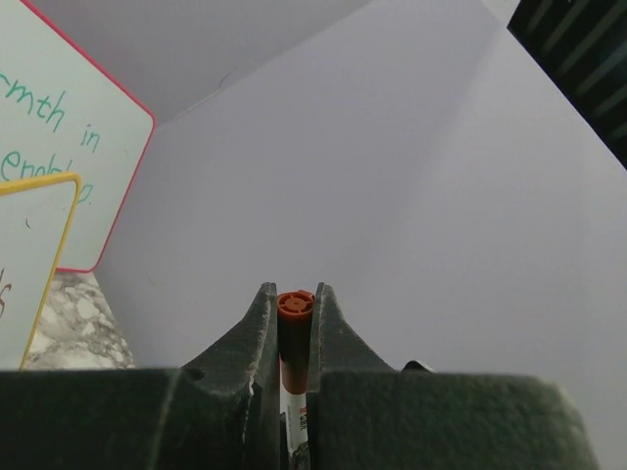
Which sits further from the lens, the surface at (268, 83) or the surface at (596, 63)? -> surface at (596, 63)
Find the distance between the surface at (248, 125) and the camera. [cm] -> 85.9
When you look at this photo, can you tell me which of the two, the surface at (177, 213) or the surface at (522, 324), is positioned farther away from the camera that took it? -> surface at (177, 213)
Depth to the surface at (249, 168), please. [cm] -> 84.3
